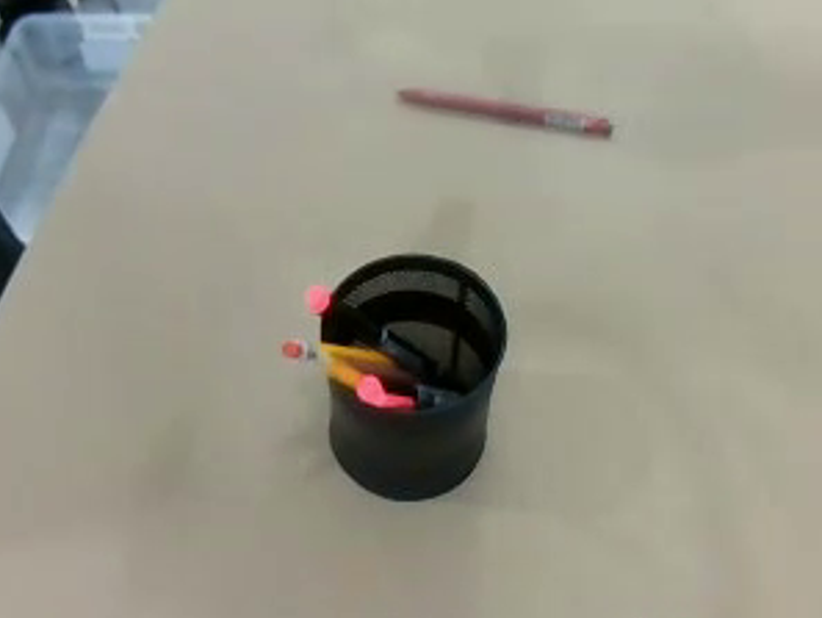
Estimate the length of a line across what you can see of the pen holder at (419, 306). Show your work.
Actual size ≈ 12.1 cm
Edges: (413, 256), (413, 500)
Size in the image = 500 - 256 = 244 px
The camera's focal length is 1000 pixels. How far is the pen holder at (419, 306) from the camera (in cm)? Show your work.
Distance = focal length * actual size / size in the image = 1000 * 12.1 / 244 = 49.6 cm
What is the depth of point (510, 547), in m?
0.496
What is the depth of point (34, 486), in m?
0.515
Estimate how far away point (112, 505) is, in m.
0.509
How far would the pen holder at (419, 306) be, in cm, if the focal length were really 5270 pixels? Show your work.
Distance = focal length * actual size / size in the image = 5270 * 12.1 / 244 = 261.3 cm
